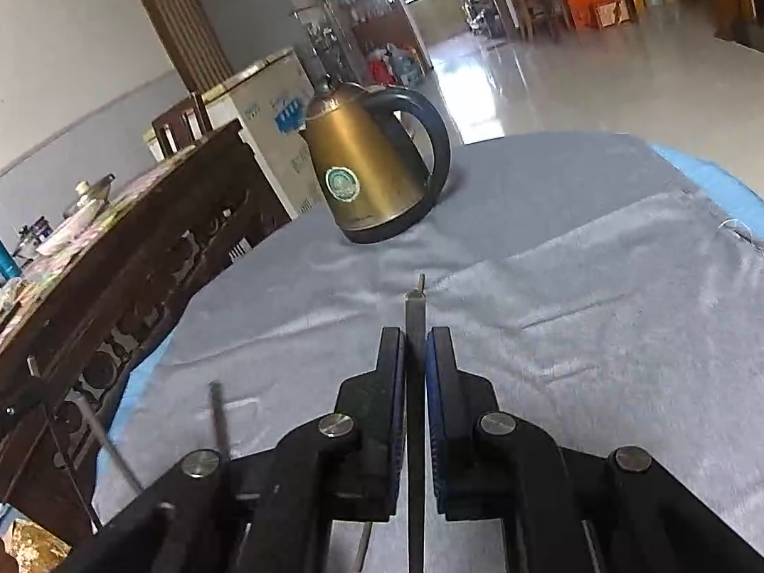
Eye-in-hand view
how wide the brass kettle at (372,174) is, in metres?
0.192 metres.
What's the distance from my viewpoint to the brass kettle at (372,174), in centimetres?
58.1 centimetres.
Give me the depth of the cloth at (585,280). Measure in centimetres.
39.5 centimetres.
